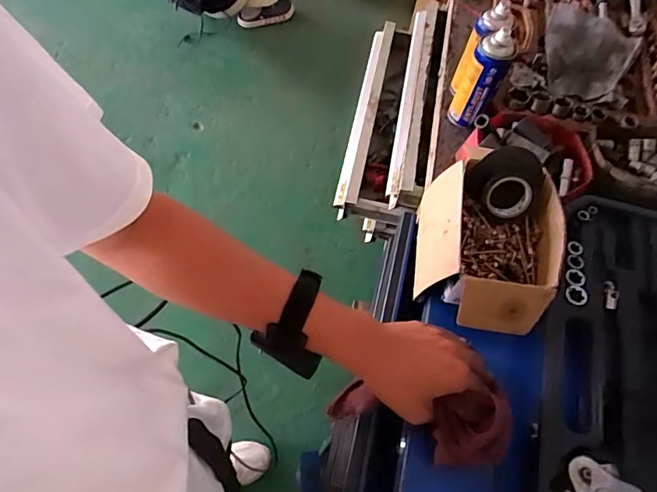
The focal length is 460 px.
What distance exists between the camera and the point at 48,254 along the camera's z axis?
10.67 inches

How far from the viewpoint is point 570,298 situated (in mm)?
520

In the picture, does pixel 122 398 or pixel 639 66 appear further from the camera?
pixel 639 66

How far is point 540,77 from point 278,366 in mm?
1066

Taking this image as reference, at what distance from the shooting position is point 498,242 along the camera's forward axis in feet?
1.835

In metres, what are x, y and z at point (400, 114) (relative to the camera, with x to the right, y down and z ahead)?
(0.171, -0.312, 1.102)

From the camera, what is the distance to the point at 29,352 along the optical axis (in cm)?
25.1

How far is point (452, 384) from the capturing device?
411 mm

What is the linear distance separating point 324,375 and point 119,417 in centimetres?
114.8

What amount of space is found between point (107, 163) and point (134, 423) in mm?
187

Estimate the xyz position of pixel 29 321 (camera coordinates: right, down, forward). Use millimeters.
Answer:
(-164, 41, 254)

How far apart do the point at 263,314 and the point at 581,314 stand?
0.352 metres

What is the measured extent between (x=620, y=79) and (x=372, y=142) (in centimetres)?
52.4

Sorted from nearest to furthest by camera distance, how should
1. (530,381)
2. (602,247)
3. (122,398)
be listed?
(122,398) < (530,381) < (602,247)

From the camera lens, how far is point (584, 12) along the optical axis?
1.040 m

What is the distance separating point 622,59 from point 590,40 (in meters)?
0.079

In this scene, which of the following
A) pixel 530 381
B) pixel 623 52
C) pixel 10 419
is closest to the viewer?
pixel 10 419

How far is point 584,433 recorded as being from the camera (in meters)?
0.452

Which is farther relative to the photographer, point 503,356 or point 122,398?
point 503,356

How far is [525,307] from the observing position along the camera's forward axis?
19.28 inches

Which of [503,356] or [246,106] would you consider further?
[246,106]

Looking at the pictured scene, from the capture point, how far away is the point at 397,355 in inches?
15.97

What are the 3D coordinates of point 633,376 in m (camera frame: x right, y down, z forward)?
(0.323, 0.138, 0.492)
